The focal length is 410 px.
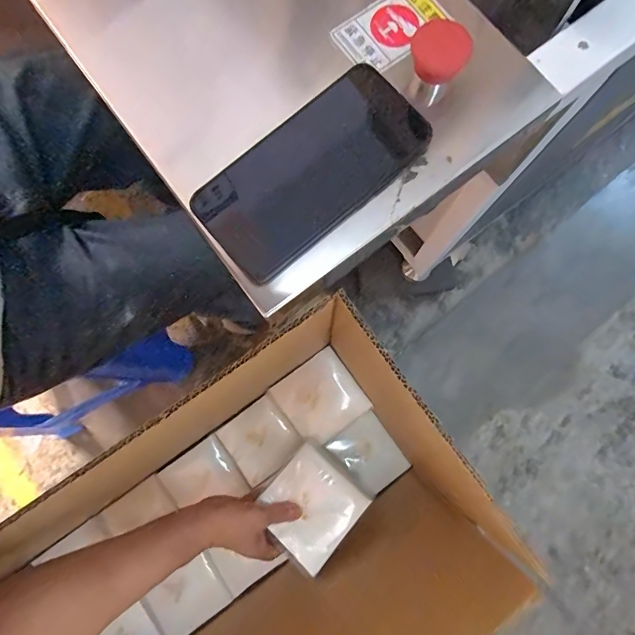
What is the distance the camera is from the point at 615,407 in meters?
0.969

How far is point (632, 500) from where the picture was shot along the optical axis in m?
0.928

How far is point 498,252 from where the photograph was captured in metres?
1.019

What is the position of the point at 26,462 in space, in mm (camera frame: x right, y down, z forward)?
(-682, 341, 960)

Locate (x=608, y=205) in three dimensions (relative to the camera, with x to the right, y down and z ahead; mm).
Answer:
(753, -291, 1059)

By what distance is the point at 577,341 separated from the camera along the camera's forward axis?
100.4 centimetres

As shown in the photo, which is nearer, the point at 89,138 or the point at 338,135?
the point at 338,135

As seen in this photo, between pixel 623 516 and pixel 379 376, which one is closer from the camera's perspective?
pixel 379 376

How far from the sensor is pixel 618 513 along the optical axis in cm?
92.0

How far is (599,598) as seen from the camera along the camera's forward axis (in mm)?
878

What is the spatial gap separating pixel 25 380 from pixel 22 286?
0.350 feet

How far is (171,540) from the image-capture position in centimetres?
39.0

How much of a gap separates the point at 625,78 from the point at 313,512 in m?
0.940

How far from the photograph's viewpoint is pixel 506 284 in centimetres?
102.0

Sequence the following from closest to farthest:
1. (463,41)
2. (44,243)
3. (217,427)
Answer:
(463,41) → (44,243) → (217,427)

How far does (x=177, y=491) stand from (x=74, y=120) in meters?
0.578

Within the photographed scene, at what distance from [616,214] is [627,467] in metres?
0.627

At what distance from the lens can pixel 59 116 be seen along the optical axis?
1.731 feet

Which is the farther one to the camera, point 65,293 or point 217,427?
point 217,427

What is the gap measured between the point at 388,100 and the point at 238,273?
0.505 feet

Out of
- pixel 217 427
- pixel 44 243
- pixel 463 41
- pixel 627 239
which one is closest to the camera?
pixel 463 41

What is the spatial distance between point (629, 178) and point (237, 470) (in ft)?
3.899

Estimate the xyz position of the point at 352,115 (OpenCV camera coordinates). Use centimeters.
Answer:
(2.4, -13.9, 28.0)
